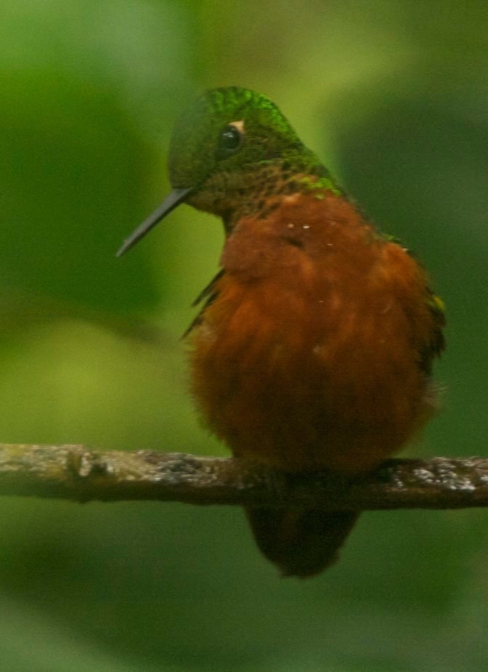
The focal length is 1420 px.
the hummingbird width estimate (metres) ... 0.040
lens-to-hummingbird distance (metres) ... 0.224
